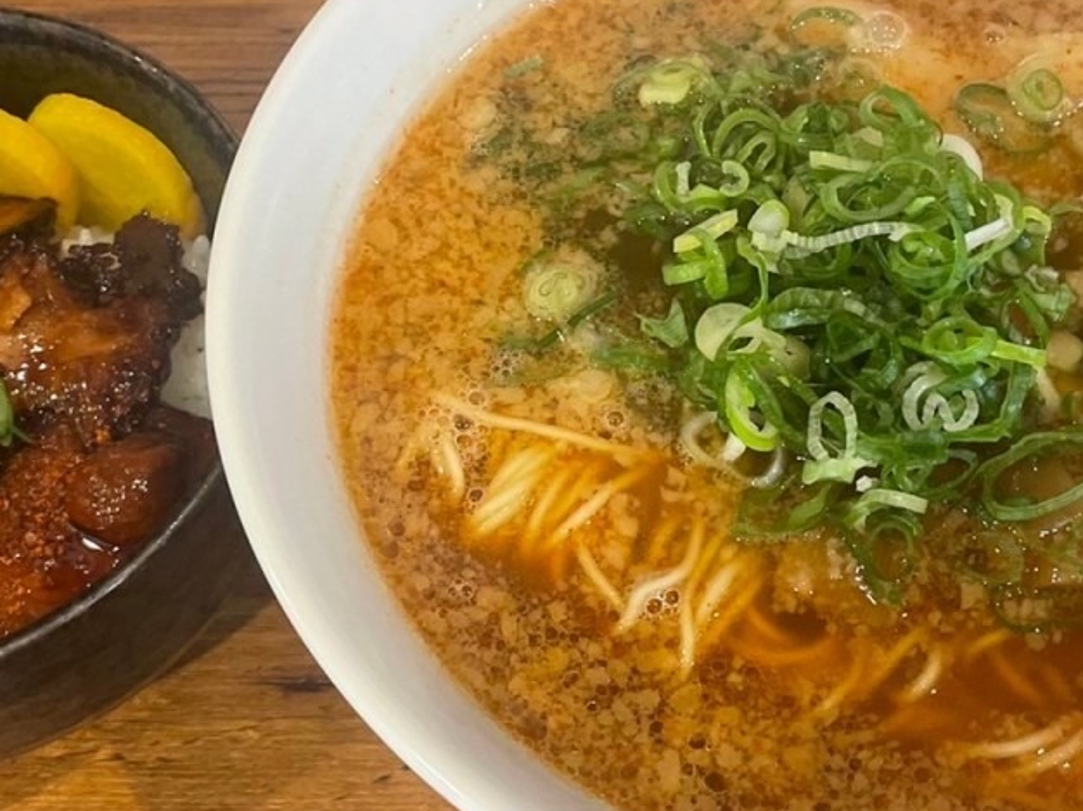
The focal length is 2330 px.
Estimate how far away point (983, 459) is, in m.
0.37
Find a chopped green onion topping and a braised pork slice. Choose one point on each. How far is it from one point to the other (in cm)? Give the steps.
Chopped green onion topping: pixel (858, 310), depth: about 36.8 cm
Braised pork slice: pixel (42, 542), depth: about 38.2 cm
Offset in the image plane: about 13.7 cm
Depth offset = 38.2 - 36.8 = 1.4 cm
Distance = sqrt(offset in the image plane^2 + depth offset^2) = sqrt(13.7^2 + 1.4^2) = 13.8 cm
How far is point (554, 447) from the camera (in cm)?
38.4
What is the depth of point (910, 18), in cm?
42.1
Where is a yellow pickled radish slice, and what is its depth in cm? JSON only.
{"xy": [116, 165], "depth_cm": 42.0}
